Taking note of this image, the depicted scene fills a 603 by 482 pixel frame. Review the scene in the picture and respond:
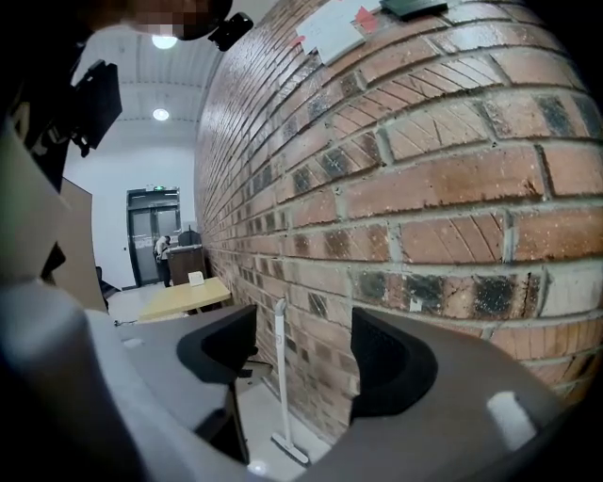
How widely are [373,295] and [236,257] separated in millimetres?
602

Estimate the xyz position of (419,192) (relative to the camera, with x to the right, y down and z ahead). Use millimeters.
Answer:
(121, -49, 120)

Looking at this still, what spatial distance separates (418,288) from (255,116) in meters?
0.56

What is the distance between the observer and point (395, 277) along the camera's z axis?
15.1 cm

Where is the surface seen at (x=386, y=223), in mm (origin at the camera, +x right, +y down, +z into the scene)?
(97, -18, 152)

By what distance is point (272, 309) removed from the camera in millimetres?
413

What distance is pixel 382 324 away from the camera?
5.9 centimetres

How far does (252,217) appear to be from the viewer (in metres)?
0.42

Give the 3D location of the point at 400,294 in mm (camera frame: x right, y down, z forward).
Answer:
(118, 66, 146)

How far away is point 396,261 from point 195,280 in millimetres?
1379

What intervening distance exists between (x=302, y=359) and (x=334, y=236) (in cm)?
36.5

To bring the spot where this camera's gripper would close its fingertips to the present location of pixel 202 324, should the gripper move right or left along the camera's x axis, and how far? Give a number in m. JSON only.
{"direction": "left", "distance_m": 0.038}

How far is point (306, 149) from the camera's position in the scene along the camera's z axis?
0.23 meters

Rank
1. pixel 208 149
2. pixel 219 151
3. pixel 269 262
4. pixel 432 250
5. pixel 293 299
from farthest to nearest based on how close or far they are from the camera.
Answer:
pixel 208 149, pixel 219 151, pixel 269 262, pixel 293 299, pixel 432 250

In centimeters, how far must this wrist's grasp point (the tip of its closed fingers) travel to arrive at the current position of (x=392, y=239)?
13.0

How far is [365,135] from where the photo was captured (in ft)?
0.49

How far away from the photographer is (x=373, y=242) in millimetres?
168

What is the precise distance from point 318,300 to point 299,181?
0.23 m

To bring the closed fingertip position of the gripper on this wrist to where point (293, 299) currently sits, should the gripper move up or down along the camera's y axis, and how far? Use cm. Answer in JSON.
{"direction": "down", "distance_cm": 8.9}

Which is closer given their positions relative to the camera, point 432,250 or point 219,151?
point 432,250

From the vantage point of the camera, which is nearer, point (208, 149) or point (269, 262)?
point (269, 262)

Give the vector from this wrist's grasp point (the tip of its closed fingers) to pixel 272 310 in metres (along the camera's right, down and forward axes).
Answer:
(-0.089, 0.170, 0.308)

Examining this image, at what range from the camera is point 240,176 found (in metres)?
0.46

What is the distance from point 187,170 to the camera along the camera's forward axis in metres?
3.81

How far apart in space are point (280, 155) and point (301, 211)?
14.0 cm

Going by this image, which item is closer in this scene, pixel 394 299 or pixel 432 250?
pixel 432 250

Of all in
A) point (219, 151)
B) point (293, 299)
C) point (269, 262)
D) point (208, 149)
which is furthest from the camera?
point (208, 149)
